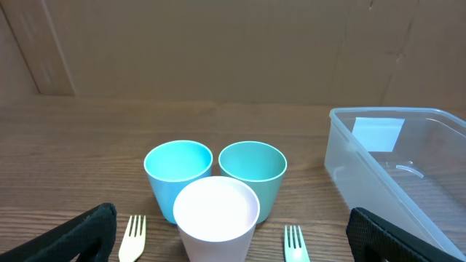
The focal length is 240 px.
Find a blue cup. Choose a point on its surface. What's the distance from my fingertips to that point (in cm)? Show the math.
Where the fingertips would meet: pixel (231, 215), depth ≈ 9.5 cm
Blue cup: pixel (178, 161), depth ≈ 30.3 cm
Forward = object depth - fingertip depth = 30.3 - 9.5 = 20.8 cm
Right of the fingertips ≈ -7.0 cm
Down from the fingertips ≈ 0.4 cm
Straight-line distance = sqrt(forward^2 + right^2 + down^2) = sqrt(20.8^2 + (-7.0)^2 + 0.4^2) = 21.9 cm
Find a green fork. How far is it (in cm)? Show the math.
Position in the image: (295, 246)
Opposite edges: (284, 243), (304, 243)
Span in pixels = 304 - 284 = 20 px
True span ≈ 2.3 cm
Distance = focal length * true span / span in pixels = 240 * 2.3 / 20 = 27.6 cm
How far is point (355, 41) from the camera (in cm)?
53.6
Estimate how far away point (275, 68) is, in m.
0.572
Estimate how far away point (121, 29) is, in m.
0.528
